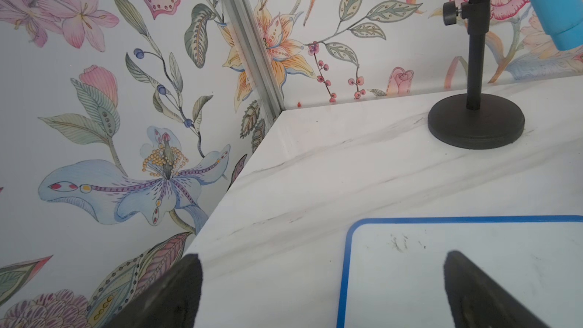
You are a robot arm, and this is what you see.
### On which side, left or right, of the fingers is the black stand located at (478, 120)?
Right

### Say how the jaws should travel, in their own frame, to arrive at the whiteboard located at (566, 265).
17.7 centimetres right; 7.7 centimetres down; 5.5 centimetres forward

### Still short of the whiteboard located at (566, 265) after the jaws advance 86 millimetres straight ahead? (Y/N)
N

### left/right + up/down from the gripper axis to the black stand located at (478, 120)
19.7 centimetres right; 4.7 centimetres down

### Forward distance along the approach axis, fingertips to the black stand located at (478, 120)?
22.2 centimetres

